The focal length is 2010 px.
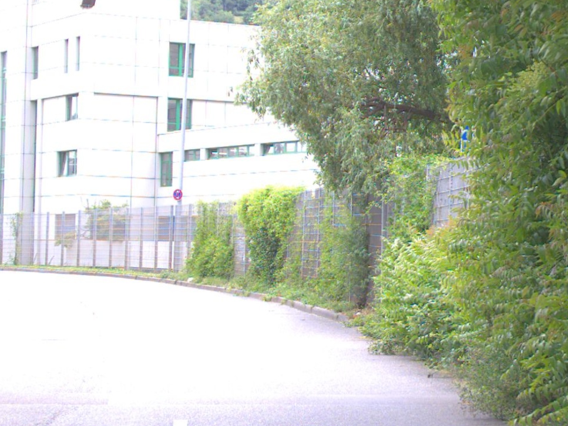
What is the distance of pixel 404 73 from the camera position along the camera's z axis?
3636cm

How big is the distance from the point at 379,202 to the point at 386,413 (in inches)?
817

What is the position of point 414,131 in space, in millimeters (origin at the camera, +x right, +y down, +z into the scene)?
(2446, -1515, 37631)

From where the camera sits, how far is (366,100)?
36.3 metres

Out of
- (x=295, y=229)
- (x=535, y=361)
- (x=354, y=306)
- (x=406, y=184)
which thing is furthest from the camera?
(x=295, y=229)

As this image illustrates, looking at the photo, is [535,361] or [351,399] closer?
[535,361]

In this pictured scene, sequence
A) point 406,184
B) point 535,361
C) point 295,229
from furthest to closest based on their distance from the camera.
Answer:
point 295,229 > point 406,184 > point 535,361

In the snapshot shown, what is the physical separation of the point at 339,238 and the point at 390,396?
2547 centimetres

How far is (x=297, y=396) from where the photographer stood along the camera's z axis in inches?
799

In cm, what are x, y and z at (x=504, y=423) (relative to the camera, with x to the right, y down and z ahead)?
(189, 179, 1719)

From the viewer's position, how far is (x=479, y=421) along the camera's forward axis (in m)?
17.6

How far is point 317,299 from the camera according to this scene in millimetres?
45724

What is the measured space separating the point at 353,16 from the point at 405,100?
2.82 m

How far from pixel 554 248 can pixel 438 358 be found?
410 inches

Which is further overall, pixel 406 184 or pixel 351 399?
pixel 406 184

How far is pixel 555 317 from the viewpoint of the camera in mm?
13462

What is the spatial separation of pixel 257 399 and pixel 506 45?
571 centimetres

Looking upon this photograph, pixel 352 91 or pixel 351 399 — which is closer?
pixel 351 399

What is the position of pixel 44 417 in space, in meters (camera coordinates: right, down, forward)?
(-2.12, 1.80, 17.92)

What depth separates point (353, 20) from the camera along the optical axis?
3662cm

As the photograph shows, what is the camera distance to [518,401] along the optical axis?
16.7 metres

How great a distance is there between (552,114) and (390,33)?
76.9 ft

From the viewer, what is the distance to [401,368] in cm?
2510
